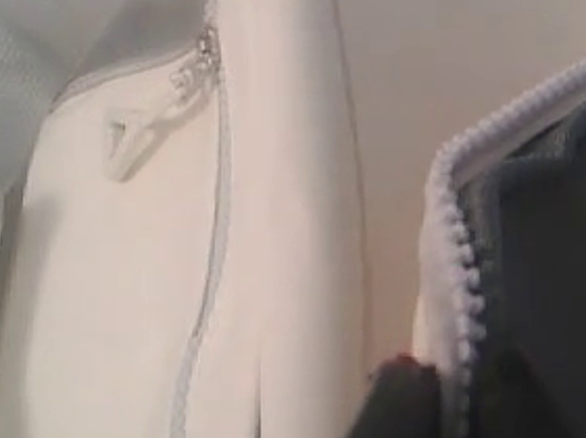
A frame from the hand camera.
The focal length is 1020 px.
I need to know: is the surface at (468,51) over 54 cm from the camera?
no
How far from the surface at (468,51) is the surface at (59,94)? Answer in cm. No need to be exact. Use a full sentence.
The Euclidean distance from the surface at (59,94) to the surface at (468,51) measures 13 cm.
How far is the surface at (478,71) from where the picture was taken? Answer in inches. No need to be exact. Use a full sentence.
The surface at (478,71) appears at a camera distance of 11 in.
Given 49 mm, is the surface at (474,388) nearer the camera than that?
no
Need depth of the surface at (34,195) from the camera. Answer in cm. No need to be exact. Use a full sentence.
The camera is separated from the surface at (34,195) by 32 cm.
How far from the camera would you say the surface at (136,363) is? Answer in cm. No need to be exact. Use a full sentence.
Along the camera's viewing axis, the surface at (136,363) is 29 cm out.
